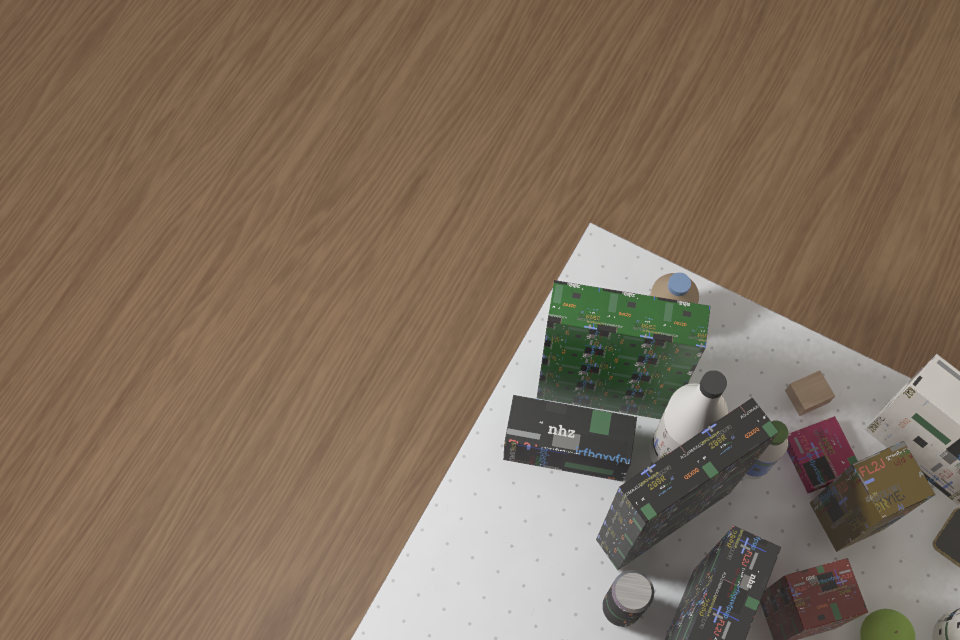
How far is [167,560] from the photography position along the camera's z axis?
8.265 feet

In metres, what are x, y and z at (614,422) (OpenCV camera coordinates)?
(0.181, 0.138, 1.634)

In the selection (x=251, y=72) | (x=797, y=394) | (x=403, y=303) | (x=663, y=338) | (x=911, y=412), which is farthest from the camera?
(x=251, y=72)

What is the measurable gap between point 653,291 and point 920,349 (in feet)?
4.067

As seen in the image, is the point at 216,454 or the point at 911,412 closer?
the point at 911,412

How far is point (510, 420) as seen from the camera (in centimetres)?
163.5

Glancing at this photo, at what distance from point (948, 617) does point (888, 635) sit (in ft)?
0.295

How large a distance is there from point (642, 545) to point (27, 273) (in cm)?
176.0

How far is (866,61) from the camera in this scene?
296.8 centimetres

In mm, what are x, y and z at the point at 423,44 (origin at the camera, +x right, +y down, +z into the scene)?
(-139, -676, 2986)

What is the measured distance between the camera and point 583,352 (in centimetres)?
154.2

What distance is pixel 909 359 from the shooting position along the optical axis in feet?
8.801

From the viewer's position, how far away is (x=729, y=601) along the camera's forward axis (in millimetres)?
1359

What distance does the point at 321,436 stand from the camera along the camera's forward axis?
2618 millimetres

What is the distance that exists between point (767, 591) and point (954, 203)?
5.126 feet

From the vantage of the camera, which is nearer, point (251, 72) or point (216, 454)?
point (216, 454)

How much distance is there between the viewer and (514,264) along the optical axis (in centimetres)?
276.7
